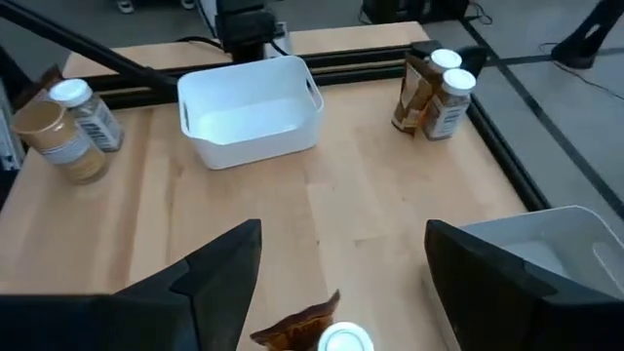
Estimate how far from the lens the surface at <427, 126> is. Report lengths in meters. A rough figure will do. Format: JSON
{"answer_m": 0.50}

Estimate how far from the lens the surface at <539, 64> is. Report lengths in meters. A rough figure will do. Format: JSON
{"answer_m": 2.00}

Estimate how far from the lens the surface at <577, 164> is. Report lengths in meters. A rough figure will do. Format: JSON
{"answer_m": 1.55}

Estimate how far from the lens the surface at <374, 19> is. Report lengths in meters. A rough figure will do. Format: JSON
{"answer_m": 2.19}

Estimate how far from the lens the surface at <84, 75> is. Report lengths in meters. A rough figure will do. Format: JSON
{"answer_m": 0.58}

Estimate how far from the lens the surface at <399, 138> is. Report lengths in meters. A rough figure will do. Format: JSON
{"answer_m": 0.51}

